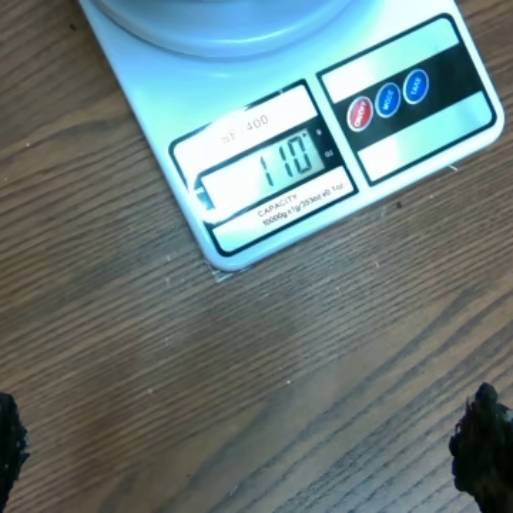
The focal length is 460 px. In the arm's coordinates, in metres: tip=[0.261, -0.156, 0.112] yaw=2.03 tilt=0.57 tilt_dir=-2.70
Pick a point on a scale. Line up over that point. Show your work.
Scale: at (309, 100)
Where the gripper would land: (244, 360)
Offset right in the image ≈ 0.028 m
Offset up in the image ≈ 0.116 m
Image right, in the arm's axes = (cos(yaw), sin(yaw)) = (cos(2.03), sin(2.03)) = (-0.443, 0.896)
Image up, in the arm's axes = (-sin(yaw), cos(yaw)) = (-0.896, -0.443)
Move = offset right × image right + offset up × image up = 0.028 × (-0.443, 0.896) + 0.116 × (-0.896, -0.443) = (-0.116, -0.026) m
Goal = tip + move = (0.261, -0.156) + (-0.116, -0.026) = (0.145, -0.182) m
Length of the move = √((-0.116)² + (-0.026)²) = 0.119 m
Lined up already (within 0.02 m)? 0.119 ≥ 0.02, so no
